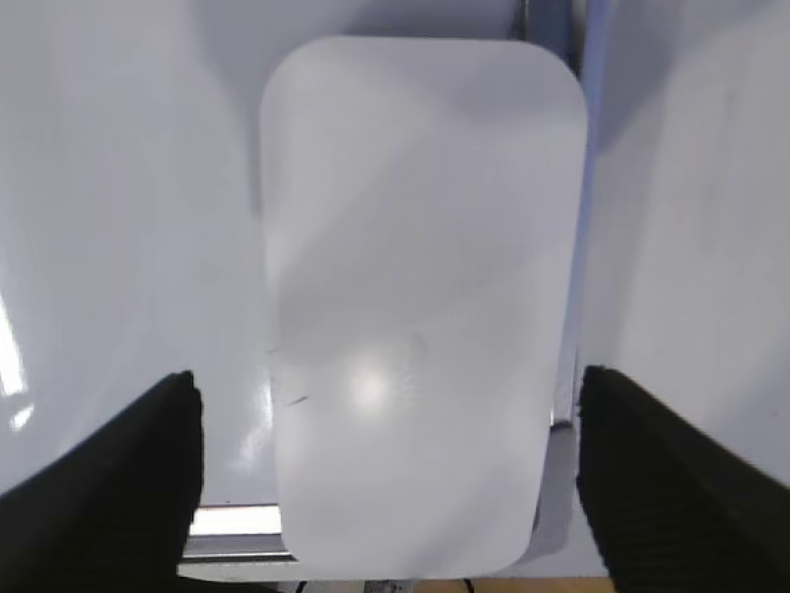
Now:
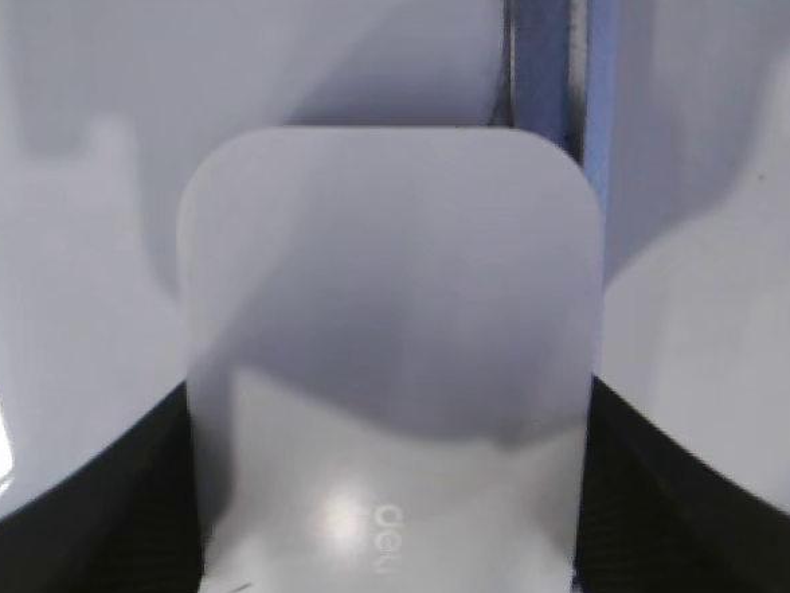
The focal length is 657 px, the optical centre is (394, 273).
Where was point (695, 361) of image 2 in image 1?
[664, 253]
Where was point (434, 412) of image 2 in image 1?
[452, 260]
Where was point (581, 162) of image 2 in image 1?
[578, 74]
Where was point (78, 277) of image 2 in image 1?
[165, 159]
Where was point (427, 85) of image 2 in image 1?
[457, 7]
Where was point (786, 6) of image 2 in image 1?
out of view
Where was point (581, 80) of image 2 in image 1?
[582, 9]
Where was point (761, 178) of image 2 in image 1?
[728, 98]
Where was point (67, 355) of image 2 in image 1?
[154, 224]
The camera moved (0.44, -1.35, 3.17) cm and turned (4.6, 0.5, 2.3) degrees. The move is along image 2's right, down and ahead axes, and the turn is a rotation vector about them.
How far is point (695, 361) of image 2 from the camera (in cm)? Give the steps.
Match in image 1: (664, 253)
Lens distortion: small
With the camera's turn undone = (664, 253) rotated by (-4.6, -0.5, -2.3) degrees = (657, 295)
Disparity in y = 295 - 361 = -66 px
Pixels from centre = 295 - 273 = 22 px
Depth = (focal length * move down - pixels from centre * move ahead) / disparity = (657 * (-1.35) - 22 * 3.17) / (-66) = (-886.95 - 69.74) / (-66) = -956.69 / (-66) = 14.5 cm
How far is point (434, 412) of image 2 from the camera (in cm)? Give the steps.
Match in image 1: (452, 260)
Lens distortion: small
With the camera's turn undone = (452, 260) rotated by (-4.6, -0.5, -2.3) degrees = (447, 311)
Disparity in y = 311 - 412 = -101 px
Pixels from centre = 311 - 273 = 38 px
Depth = (focal length * move down - pixels from centre * move ahead) / disparity = (657 * (-1.35) - 38 * 3.17) / (-101) = (-886.95 - 120.46) / (-101) = -1007.41 / (-101) = 10.0 cm
